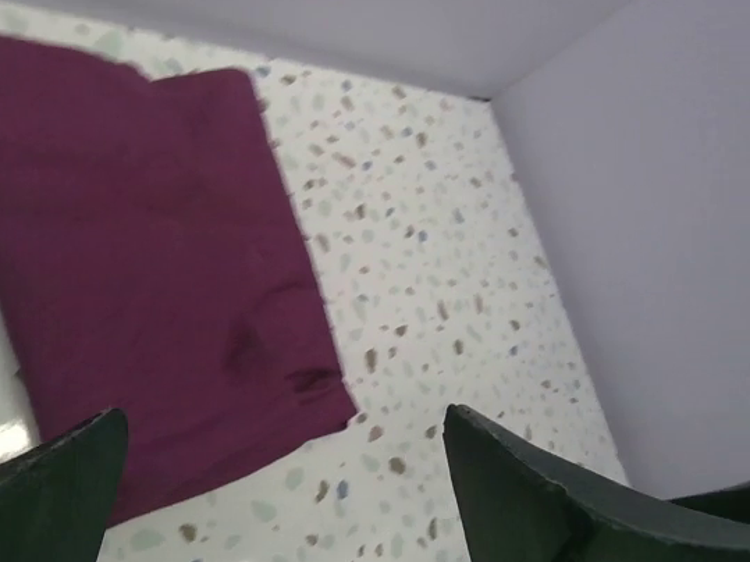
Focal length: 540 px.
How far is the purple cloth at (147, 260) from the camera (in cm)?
39.4
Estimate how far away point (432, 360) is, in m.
0.56
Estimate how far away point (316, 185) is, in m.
0.53
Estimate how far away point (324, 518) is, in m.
0.43
